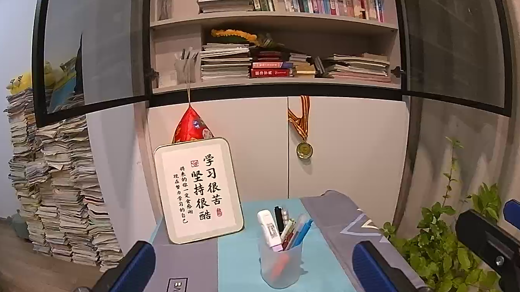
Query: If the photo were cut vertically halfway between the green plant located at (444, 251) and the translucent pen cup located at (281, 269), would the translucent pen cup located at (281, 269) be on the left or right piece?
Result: Left.
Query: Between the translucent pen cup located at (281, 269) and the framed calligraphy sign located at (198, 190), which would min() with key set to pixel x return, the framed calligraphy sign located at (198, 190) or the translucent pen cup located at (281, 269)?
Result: The framed calligraphy sign.
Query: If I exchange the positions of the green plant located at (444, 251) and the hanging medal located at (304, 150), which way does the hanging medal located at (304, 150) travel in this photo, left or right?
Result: Right.
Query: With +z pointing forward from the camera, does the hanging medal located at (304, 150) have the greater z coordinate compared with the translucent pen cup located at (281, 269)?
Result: Yes.
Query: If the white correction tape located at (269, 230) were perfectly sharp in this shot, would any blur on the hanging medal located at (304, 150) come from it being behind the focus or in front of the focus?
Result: Behind the focus.
